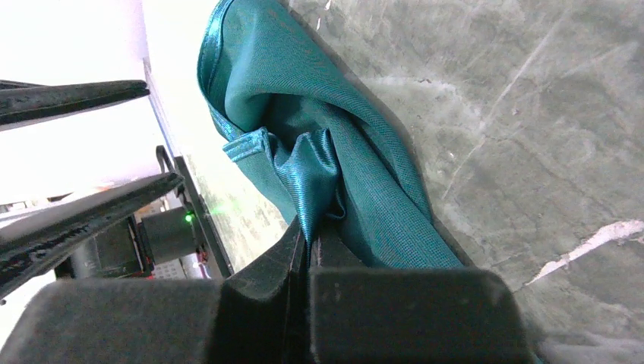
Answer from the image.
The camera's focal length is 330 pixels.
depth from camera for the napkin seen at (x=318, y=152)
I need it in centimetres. 12.6
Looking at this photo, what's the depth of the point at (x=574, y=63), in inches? 2.5
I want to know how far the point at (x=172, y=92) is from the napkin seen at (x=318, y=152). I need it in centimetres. 35.4
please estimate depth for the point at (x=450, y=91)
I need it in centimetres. 8.7
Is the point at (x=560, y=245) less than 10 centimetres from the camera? yes
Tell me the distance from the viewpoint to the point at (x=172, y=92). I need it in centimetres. 40.8
